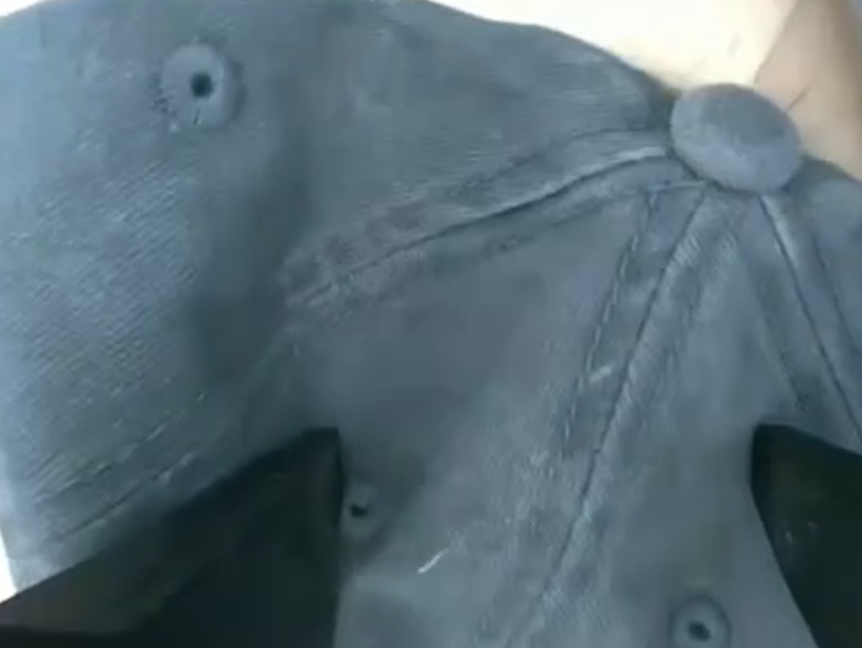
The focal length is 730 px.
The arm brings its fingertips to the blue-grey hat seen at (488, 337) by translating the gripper 0.3 inches to the left, 0.7 inches up and 0.1 inches back.
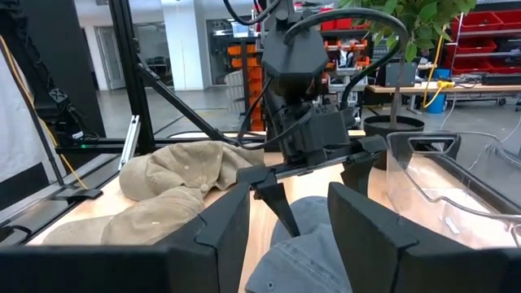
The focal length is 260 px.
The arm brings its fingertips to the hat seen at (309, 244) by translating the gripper 1.4 inches to the right, 4.8 inches down and 4.3 inches forward.
